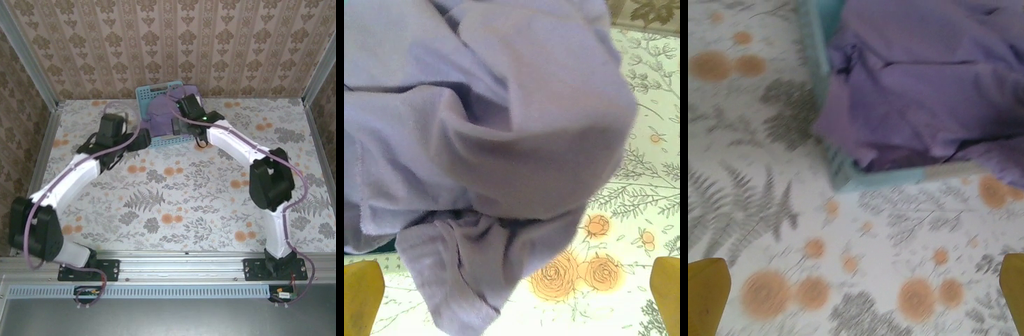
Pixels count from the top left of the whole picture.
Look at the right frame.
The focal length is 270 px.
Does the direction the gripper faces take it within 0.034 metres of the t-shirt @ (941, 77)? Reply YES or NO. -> NO.
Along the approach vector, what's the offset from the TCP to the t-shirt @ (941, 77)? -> 7.8 inches.
